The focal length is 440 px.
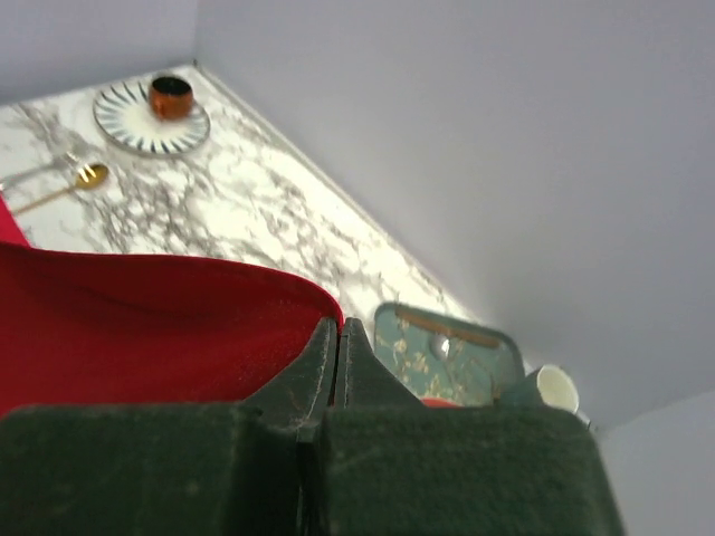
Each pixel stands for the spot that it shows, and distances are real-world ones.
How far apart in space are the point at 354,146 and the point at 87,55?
53.5 cm

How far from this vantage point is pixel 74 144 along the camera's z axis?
74.5 cm

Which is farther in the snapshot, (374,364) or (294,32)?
(294,32)

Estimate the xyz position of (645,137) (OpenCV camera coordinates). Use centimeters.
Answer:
(37.4, -17.4, 57.0)

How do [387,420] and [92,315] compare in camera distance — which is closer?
[387,420]

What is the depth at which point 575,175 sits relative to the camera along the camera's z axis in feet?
2.109

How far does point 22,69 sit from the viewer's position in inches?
29.74

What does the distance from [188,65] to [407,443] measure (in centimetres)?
114.5

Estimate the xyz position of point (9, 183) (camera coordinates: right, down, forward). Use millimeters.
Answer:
(-536, -132, 661)

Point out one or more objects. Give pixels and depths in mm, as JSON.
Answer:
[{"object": "cloth", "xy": [145, 324], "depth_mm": 199}, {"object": "brown cup", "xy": [168, 101], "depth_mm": 798}, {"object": "spoon", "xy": [94, 178], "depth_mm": 701}]

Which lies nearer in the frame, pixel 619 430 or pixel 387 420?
pixel 387 420

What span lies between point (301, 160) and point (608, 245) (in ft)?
1.999

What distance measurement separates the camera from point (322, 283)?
2.546 ft

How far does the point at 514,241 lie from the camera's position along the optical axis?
0.756 metres

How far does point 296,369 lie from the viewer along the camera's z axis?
0.098 metres

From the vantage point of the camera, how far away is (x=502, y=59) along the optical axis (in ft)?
2.060

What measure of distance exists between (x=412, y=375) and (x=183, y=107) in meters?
0.653

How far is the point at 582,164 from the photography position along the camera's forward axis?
0.631 meters
